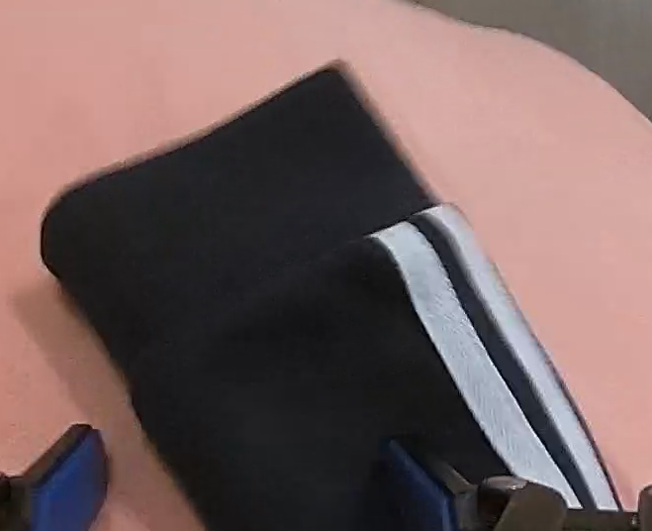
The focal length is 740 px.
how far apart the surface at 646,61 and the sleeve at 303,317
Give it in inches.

About 43 inches

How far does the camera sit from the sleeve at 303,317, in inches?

About 6 inches

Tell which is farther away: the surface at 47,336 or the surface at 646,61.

The surface at 646,61

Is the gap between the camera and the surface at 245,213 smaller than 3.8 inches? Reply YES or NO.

NO

